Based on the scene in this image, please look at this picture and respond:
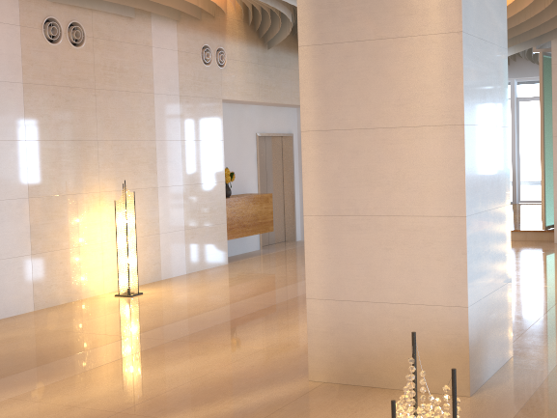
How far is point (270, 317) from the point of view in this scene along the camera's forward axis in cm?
905

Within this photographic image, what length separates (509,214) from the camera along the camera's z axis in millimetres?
6836

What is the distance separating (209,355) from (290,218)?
30.8 feet

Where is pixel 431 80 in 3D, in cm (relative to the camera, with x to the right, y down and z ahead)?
(105, -88, 583)

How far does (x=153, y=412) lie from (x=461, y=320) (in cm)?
219

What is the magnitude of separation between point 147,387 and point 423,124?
283 centimetres

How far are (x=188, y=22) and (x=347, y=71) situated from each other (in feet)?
23.0

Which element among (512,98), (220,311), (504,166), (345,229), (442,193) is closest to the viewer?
(442,193)

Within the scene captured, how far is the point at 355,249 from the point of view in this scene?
6.19m

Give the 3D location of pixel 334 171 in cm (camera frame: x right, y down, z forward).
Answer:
(41, -28, 623)

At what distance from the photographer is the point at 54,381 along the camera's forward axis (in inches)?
266

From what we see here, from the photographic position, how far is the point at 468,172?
582 cm

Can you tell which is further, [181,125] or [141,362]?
[181,125]

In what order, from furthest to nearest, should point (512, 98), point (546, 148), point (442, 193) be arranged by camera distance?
1. point (512, 98)
2. point (546, 148)
3. point (442, 193)

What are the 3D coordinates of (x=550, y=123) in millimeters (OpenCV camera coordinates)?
(4979, -1572, 15405)

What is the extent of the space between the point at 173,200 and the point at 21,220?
2.89 meters

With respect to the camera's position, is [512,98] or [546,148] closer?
[546,148]

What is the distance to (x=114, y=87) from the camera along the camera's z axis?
1121cm

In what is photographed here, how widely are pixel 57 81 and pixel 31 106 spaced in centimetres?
54

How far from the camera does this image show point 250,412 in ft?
18.8

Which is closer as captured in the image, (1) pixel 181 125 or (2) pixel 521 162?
(1) pixel 181 125

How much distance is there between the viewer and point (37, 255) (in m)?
10.0

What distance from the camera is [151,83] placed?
1188cm
